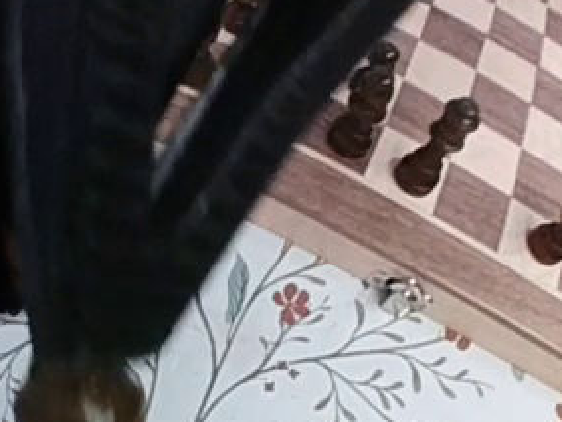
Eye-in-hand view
The camera sees the surface at [163, 270] at a depth of 65 mm.
The surface at [483, 147] has a depth from the camera of 286 mm.
Of the surface at [561, 105] and the surface at [297, 288], the one with the larger depth is the surface at [561, 105].
The distance from the surface at [513, 387] to the surface at [483, 147] is 100 mm.
Along the camera's viewing axis, the surface at [511, 135] is 294 mm out.
Of the surface at [252, 74] and the surface at [513, 387], the more remote from the camera is the surface at [513, 387].
The 3D distance between the surface at [252, 74] and the surface at [163, 270] comes to 25 mm.
A string stretched from the surface at [297, 288] to the surface at [561, 105] would measure 166 mm.
